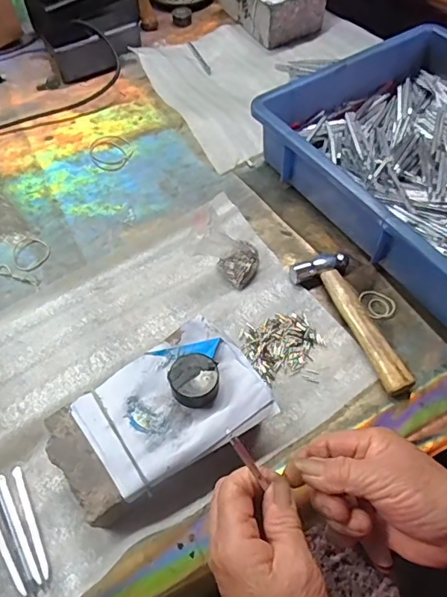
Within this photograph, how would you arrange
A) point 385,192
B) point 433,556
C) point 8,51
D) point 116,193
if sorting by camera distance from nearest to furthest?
point 433,556 < point 385,192 < point 116,193 < point 8,51

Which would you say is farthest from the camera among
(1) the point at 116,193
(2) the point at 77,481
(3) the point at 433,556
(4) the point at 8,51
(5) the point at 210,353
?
(4) the point at 8,51

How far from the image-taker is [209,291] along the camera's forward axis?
0.487 m

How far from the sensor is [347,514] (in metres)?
0.295

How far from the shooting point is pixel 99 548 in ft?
1.141

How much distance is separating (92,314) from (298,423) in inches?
8.46

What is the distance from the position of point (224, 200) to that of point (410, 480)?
1.145 feet

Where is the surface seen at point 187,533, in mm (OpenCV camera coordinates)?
(-27, 178, 361)

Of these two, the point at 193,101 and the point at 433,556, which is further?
the point at 193,101

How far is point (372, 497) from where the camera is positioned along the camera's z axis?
0.284 metres

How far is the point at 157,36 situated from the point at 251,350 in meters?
0.529

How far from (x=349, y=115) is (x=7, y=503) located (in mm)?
548

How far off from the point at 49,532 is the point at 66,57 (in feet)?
1.930

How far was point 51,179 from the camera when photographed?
0.572 m

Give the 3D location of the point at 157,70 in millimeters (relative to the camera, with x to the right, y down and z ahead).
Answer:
(-89, -303, 656)

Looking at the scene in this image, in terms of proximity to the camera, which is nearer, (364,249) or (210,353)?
(210,353)

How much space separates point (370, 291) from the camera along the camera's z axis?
19.07 inches

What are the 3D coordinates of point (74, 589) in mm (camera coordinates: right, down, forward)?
(-104, 203, 330)

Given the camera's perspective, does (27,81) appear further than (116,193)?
Yes

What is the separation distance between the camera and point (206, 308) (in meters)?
0.473

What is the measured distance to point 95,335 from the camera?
1.462ft

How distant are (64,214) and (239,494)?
1.252ft

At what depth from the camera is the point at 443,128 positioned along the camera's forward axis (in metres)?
0.561
